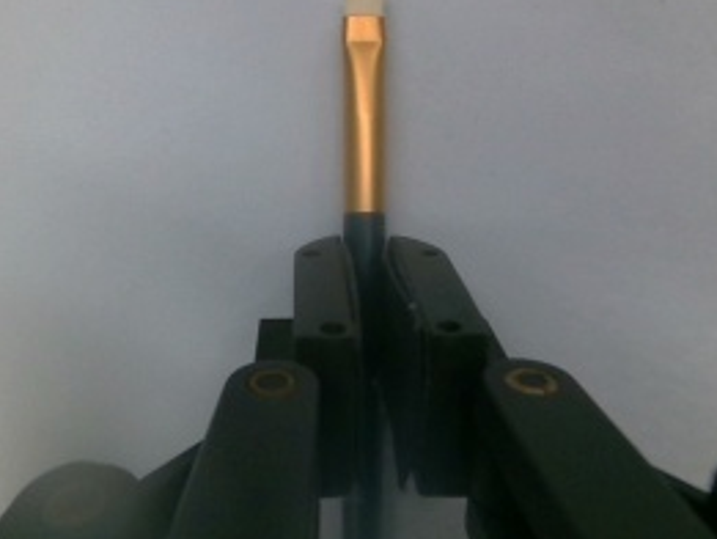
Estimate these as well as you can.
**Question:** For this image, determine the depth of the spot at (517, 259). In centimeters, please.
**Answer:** 11.2 cm.

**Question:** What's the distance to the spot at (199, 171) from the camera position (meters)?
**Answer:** 0.111 m.

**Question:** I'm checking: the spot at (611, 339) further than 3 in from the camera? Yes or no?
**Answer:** Yes.

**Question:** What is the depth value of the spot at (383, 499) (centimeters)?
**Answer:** 9.3 cm.

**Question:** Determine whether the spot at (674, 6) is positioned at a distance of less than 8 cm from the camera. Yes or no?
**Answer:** No.

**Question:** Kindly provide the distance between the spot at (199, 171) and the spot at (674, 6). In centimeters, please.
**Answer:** 9.2 cm.

